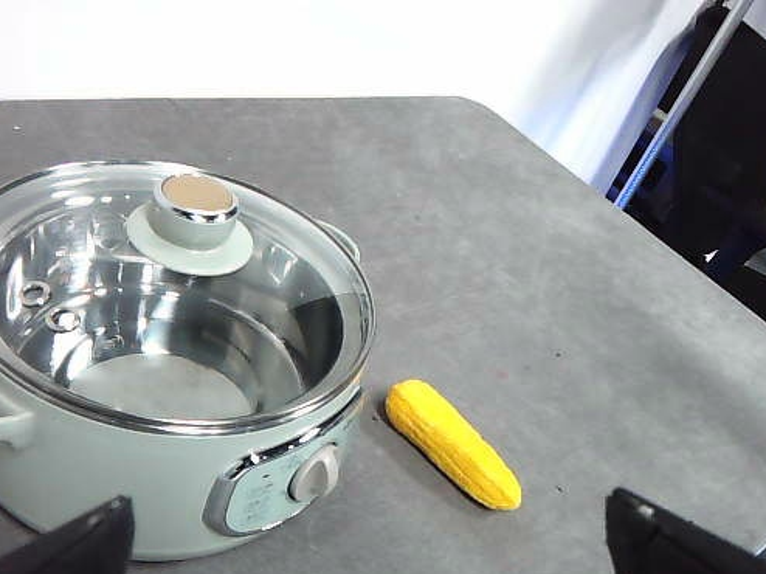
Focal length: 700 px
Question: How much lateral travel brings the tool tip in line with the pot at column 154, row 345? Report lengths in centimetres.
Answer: Left 16.3 cm

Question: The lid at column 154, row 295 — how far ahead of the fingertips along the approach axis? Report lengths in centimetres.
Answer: 37.6 cm

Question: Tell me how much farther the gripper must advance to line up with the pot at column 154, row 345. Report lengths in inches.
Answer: 15.3 in

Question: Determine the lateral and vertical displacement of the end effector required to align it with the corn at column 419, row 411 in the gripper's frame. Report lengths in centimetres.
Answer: Right 3.9 cm; down 15.3 cm

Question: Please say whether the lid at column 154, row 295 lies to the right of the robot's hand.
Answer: No

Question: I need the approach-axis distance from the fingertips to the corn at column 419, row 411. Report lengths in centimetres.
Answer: 39.9 cm

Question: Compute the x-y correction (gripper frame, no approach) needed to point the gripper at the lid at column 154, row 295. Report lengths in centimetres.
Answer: Left 15.5 cm; down 5.2 cm

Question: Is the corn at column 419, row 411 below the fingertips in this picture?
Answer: No

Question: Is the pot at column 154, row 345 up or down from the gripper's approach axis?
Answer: Down

